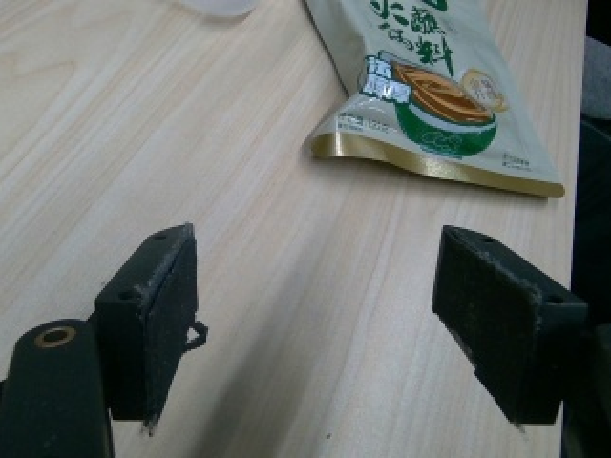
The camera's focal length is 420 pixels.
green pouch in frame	True
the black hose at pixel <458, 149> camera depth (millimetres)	Not visible
